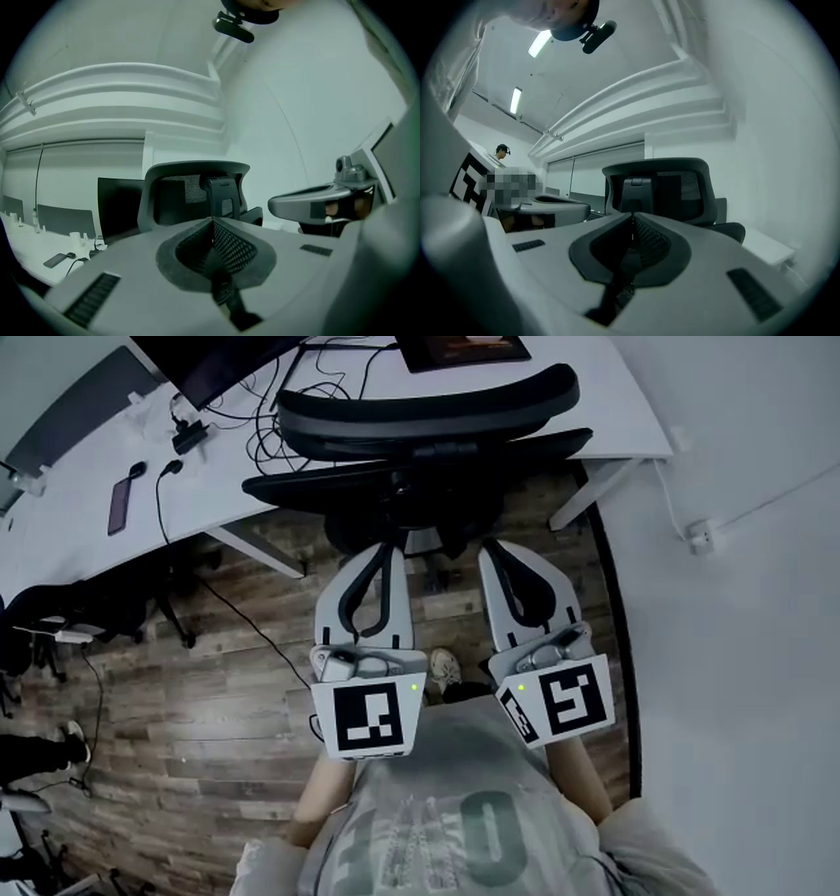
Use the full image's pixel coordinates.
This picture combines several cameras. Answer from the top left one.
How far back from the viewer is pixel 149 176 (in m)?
0.174

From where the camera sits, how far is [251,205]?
1.033 metres

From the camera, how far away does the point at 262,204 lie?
92.3 centimetres

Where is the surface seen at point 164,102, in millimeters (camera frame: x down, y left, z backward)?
(-740, 525, -945)

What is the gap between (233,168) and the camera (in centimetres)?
23.7

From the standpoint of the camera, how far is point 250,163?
1.096 meters

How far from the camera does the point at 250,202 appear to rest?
1057 mm

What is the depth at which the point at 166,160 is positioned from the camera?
3.587 feet

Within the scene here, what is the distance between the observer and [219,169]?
212mm

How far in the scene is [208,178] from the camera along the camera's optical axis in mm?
195
